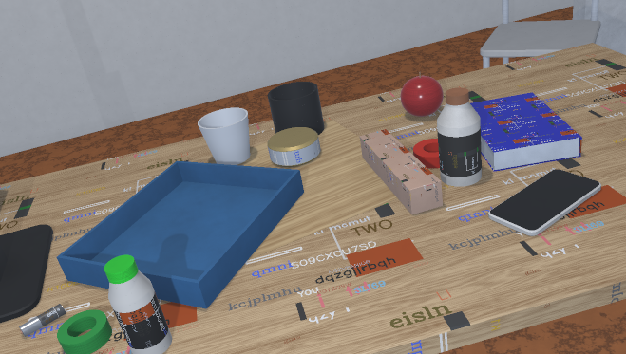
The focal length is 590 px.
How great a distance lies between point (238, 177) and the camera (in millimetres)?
901

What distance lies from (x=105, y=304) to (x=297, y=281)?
0.24 meters

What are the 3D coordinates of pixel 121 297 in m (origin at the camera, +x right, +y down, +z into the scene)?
(-0.189, 0.119, 0.575)

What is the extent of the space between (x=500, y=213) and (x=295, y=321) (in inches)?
11.42

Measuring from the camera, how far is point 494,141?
84.1 centimetres

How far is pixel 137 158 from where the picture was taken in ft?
3.56

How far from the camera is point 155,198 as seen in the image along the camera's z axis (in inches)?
35.48

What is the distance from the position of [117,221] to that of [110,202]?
12.2cm

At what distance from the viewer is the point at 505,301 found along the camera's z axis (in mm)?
600

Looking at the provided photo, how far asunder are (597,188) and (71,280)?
2.241 ft

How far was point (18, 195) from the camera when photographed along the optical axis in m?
1.02

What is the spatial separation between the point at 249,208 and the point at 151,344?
285 millimetres

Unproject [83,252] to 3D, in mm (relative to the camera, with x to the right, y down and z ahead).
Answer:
(-307, 102, 781)

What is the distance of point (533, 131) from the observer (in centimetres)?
84.9

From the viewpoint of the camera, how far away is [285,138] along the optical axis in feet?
3.16

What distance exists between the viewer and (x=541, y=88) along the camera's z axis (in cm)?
105.5

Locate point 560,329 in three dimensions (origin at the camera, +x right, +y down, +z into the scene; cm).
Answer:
(71.4, 44.1, 168.2)
